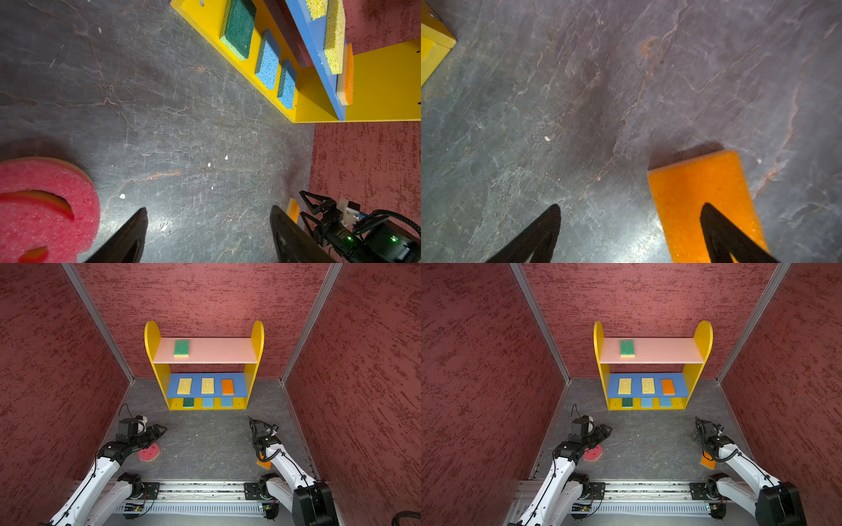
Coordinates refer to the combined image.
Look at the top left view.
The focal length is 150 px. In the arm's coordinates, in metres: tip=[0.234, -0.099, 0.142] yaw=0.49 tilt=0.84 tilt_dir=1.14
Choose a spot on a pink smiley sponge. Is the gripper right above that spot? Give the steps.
Pink smiley sponge: at (34, 181)
Spot straight below the gripper: (138, 171)
Error right in the image ≈ -0.086 m
Error up in the image ≈ 0.015 m (measured parallel to the ground, though from here the point appears below the landing spot)
Image right, in the arm's axes = (cos(yaw), sin(yaw)) = (cos(0.49), sin(0.49)) = (0.882, 0.471)
Image up, in the arm's axes = (-sin(yaw), cos(yaw)) = (-0.471, 0.882)
Move = error right × image right + error up × image up = -0.086 × (0.882, 0.471) + 0.015 × (-0.471, 0.882) = (-0.083, -0.027) m
New position = tip + move = (0.234, -0.099) + (-0.083, -0.027) = (0.151, -0.126) m
Distance to move = √((-0.083)² + (-0.027)²) = 0.087 m
Lined up (within 0.02 m)? 0.087 ≥ 0.02, so no
